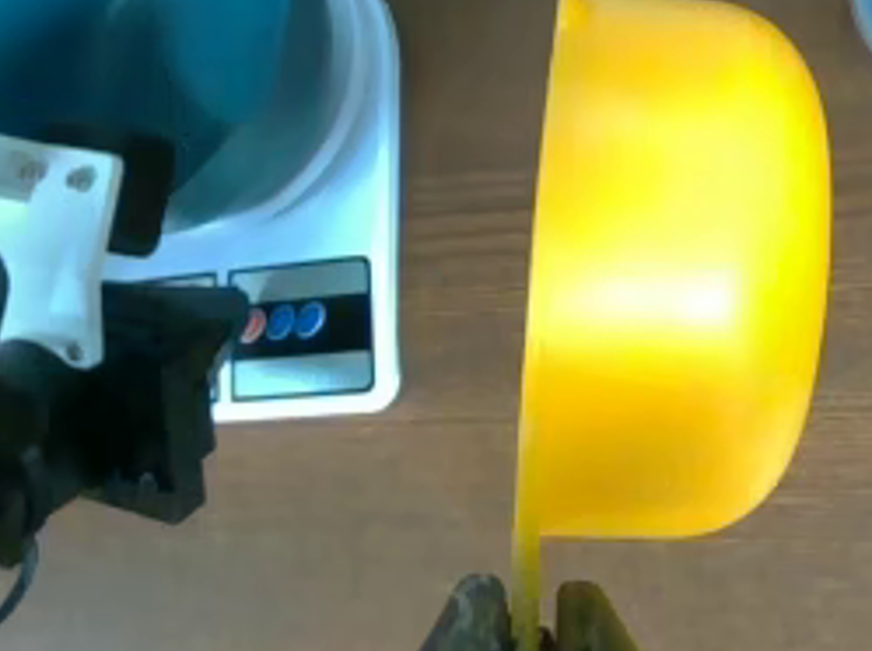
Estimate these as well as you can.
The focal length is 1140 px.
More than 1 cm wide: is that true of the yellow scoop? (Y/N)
Y

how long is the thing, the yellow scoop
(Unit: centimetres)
About 5.1 cm.

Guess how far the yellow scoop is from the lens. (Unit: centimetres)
About 10.1 cm from the camera.

